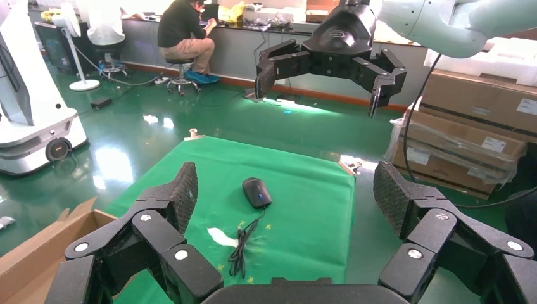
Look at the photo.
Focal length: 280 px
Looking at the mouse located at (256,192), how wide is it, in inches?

2.3 in

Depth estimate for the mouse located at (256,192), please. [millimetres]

709 mm

